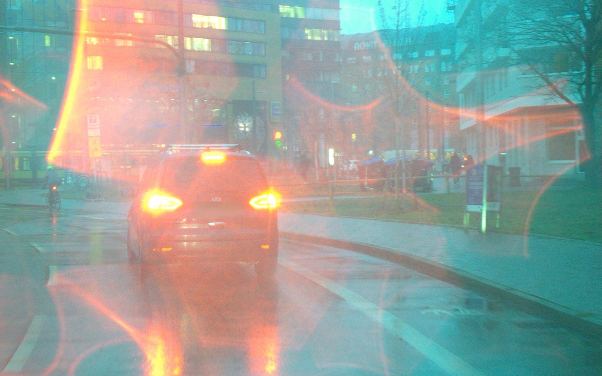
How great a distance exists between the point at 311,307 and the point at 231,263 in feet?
3.78

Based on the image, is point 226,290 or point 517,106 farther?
point 517,106

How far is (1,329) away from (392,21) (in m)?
19.2

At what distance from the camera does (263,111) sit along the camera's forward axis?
13329mm

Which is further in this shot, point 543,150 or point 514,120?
point 514,120

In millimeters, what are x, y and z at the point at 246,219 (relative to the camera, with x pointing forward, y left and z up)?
(13342, 657, -436)

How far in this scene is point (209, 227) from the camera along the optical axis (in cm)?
1327

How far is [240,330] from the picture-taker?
1329cm

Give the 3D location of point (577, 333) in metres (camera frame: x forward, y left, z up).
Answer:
(10.33, -2.67, -1.43)

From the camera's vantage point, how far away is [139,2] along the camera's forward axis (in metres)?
47.0

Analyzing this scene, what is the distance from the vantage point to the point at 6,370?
26.9 ft

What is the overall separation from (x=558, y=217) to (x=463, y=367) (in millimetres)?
16704

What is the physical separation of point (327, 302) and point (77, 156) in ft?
117

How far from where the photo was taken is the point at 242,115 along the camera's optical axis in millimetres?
13384

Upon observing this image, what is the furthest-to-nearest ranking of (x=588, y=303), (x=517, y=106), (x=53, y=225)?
(x=517, y=106) → (x=53, y=225) → (x=588, y=303)

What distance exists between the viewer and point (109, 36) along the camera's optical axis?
47.0 meters

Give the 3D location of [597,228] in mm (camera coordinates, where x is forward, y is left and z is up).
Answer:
(20748, -5762, -850)

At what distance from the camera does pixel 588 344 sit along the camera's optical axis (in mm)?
9922

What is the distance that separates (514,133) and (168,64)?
2909cm

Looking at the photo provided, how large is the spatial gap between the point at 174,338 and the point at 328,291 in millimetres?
1975

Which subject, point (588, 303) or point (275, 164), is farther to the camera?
point (275, 164)

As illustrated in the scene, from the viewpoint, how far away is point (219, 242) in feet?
43.7

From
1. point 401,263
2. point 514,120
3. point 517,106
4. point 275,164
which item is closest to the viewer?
point 275,164
